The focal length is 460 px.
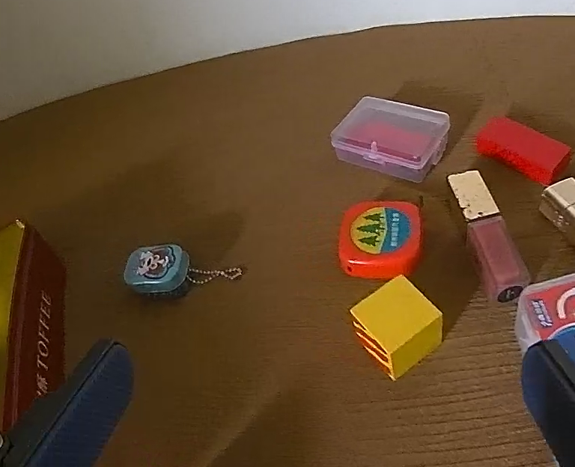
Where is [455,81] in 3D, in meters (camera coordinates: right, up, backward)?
(0.170, 0.154, -0.432)

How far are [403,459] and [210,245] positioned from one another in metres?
0.222

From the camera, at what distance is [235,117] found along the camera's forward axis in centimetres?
48.3

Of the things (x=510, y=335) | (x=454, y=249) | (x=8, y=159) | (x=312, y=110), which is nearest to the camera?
(x=510, y=335)

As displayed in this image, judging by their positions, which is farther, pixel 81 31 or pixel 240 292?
pixel 81 31

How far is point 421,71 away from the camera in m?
0.457

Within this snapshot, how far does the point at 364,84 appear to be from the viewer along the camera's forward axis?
46.4 cm

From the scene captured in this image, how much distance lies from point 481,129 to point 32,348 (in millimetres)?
404

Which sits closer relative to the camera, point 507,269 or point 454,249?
point 507,269

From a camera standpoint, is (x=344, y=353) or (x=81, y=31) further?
(x=81, y=31)

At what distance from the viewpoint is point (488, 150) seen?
350 mm

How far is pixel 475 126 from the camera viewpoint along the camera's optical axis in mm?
382

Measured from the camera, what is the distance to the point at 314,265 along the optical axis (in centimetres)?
33.0

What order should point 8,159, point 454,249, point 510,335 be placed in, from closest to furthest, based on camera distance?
point 510,335 < point 454,249 < point 8,159

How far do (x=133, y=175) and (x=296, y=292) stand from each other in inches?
9.61

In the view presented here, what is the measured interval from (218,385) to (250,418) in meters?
0.033

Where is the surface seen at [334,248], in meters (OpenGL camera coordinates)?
(0.034, -0.011, -0.336)

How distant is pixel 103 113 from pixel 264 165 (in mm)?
301

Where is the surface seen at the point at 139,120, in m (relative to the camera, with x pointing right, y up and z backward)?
(-0.184, 0.137, -0.539)

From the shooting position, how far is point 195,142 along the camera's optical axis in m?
0.471

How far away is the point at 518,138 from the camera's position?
1.111 ft

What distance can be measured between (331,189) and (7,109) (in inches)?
20.97

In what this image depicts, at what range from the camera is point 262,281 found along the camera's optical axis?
1.090ft
